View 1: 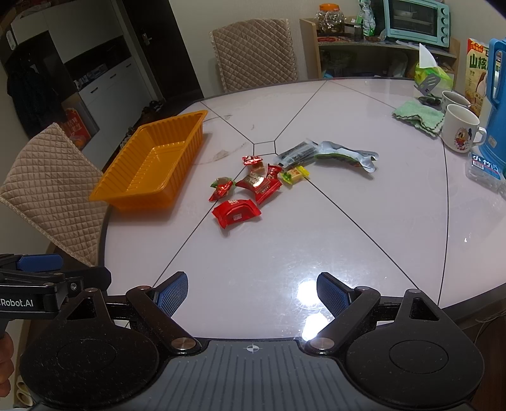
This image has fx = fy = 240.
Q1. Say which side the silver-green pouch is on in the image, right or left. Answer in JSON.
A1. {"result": "right"}

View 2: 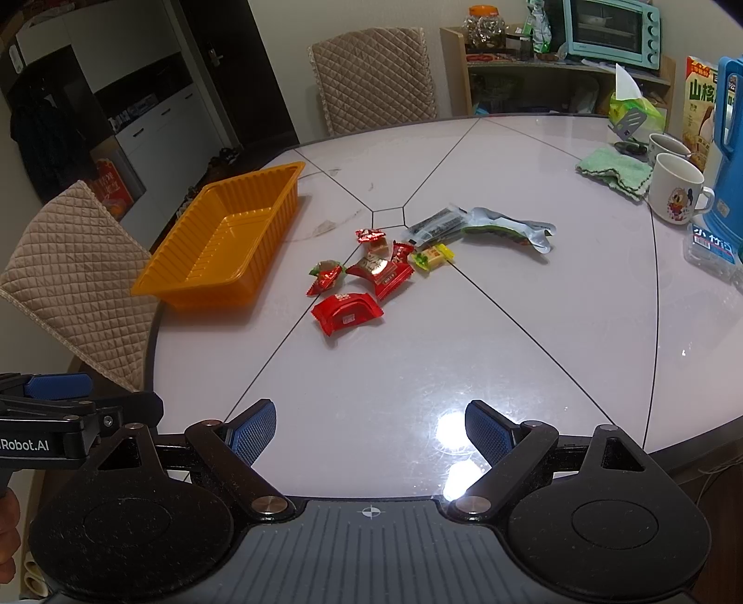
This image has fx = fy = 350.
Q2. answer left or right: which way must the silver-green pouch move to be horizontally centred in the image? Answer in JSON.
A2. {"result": "left"}

